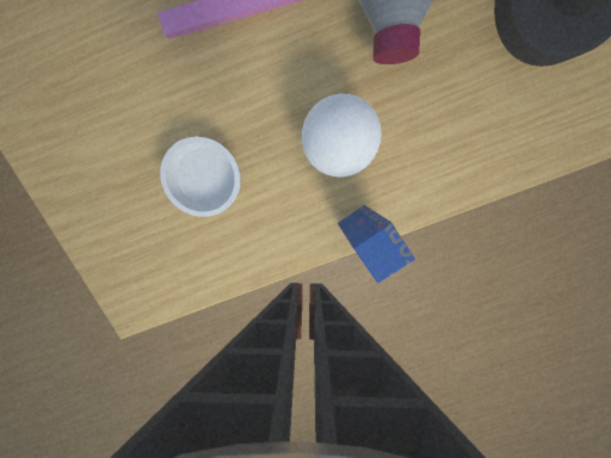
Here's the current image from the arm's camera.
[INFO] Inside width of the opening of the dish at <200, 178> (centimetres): 5.3
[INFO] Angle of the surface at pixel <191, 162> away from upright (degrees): 90
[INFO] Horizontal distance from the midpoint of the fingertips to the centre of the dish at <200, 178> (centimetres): 9.3
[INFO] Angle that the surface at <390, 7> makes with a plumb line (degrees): 47
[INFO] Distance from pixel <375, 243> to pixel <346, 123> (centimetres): 7.7
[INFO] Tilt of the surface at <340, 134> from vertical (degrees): 82
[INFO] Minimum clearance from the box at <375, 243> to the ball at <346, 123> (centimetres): 3.1
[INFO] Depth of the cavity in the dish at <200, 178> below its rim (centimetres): 1.3
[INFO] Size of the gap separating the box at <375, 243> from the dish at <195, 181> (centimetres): 8.7
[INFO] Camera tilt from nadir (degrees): 14
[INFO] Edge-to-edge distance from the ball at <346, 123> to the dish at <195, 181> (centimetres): 5.3
